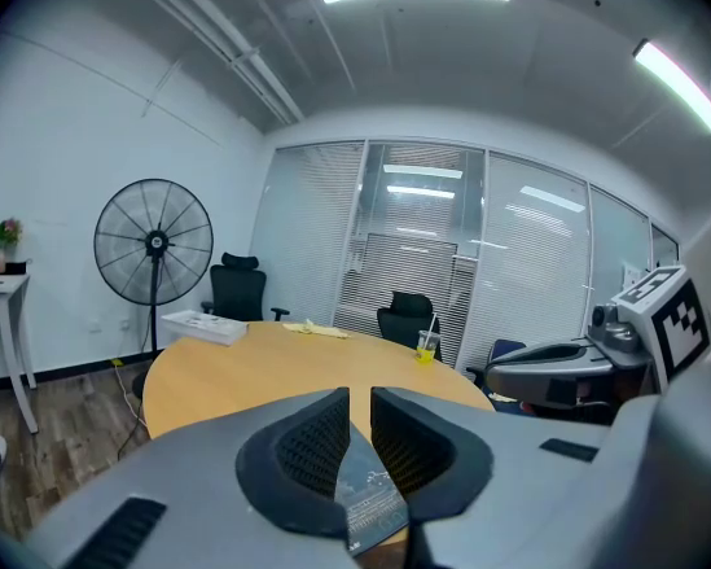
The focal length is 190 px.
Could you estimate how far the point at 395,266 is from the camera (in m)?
1.56

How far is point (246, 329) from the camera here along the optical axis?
2.263 ft

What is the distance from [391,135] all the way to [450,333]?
182.9 centimetres

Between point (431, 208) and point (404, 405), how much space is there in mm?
1688

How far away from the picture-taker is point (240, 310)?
154.6cm

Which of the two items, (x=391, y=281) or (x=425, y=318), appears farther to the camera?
(x=391, y=281)

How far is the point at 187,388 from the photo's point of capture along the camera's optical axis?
290mm

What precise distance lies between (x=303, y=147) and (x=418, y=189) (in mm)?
1328

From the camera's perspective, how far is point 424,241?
1.50 meters

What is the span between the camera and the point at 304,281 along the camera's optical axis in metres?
1.75

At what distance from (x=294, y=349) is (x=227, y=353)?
0.739 ft

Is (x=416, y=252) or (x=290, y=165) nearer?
(x=416, y=252)

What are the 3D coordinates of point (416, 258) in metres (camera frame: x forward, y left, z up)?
(1.517, -0.486, 0.210)

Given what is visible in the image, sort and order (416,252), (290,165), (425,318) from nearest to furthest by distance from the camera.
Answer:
(425,318), (416,252), (290,165)

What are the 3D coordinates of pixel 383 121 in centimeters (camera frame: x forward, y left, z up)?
(159.7, -27.4, 160.9)

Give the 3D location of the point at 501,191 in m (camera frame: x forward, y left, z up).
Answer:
(1.296, -1.194, 0.777)

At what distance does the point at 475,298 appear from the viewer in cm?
133.9

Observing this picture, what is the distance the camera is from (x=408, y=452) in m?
0.07

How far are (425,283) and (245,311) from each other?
154.1 cm

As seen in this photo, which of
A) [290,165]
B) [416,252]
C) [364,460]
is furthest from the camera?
[290,165]

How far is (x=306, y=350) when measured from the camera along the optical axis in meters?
0.66

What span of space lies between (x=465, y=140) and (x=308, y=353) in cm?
203.6

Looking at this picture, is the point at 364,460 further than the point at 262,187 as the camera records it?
No
